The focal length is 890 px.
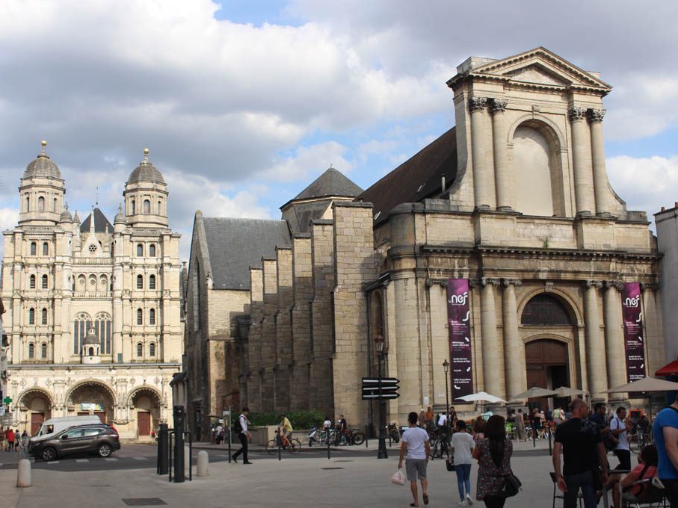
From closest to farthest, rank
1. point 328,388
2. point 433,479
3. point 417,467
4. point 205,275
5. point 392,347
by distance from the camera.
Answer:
point 417,467, point 433,479, point 392,347, point 328,388, point 205,275

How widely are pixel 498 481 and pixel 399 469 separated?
357 centimetres

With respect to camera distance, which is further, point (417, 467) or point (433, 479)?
point (433, 479)

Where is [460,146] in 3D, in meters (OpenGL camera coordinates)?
(5.15, 4.56, -37.76)

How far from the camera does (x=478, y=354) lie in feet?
118

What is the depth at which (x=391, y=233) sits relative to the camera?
36.2 m

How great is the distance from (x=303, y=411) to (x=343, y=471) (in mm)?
20349

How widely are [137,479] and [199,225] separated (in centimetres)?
4388

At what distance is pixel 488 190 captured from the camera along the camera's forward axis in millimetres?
37033

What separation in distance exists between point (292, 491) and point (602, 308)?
25.3 metres

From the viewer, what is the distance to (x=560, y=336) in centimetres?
3768

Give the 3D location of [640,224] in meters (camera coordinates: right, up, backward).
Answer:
(13.36, 1.31, -39.54)

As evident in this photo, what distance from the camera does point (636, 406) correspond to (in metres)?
37.7

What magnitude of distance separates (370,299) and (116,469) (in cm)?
1673

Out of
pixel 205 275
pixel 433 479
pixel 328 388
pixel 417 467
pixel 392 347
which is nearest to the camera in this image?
pixel 417 467

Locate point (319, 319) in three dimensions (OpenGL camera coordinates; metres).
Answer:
(-0.93, -3.13, -42.39)

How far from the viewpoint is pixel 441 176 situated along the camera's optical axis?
40.4 m

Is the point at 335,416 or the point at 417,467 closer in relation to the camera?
the point at 417,467

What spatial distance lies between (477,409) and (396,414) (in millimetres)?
3214

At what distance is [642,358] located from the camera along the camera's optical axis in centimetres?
3810

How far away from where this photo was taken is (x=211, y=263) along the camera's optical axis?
60.9 metres

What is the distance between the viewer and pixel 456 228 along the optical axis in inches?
1436

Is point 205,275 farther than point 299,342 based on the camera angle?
Yes
